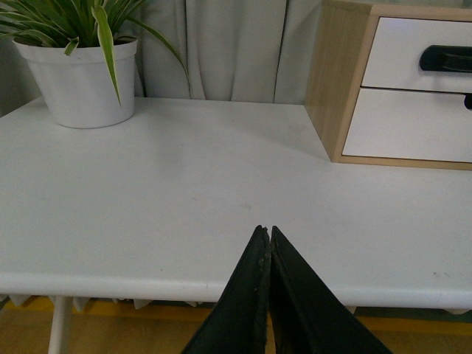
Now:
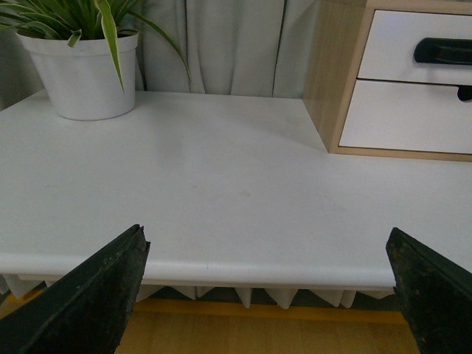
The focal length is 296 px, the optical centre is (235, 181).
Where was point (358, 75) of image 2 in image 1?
[361, 83]
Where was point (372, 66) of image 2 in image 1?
[376, 73]
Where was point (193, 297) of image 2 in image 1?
[194, 304]
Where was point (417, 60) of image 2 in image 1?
[422, 68]
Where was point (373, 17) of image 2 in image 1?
[377, 24]
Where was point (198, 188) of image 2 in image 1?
[198, 200]
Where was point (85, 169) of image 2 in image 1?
[82, 180]
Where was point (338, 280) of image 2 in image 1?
[344, 299]
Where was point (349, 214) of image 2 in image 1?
[353, 228]
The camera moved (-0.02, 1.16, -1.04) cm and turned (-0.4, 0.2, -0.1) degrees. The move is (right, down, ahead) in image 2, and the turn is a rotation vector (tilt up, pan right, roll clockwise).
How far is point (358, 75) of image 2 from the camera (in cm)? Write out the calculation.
In image 1: (361, 83)
Lens distortion: small
Corrected for the turn = (361, 83) rotated by (0.4, -0.2, 0.1) degrees = (360, 81)
Shift in y = 81 − 75 = 6 px, too small to triangulate
Depth ≈ 38.5 cm
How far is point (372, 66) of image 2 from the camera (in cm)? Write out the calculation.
In image 1: (376, 73)
Lens distortion: small
Corrected for the turn = (376, 73) rotated by (0.4, -0.2, 0.1) degrees = (375, 71)
Shift in y = 71 − 66 = 5 px, too small to triangulate
Depth ≈ 37.7 cm
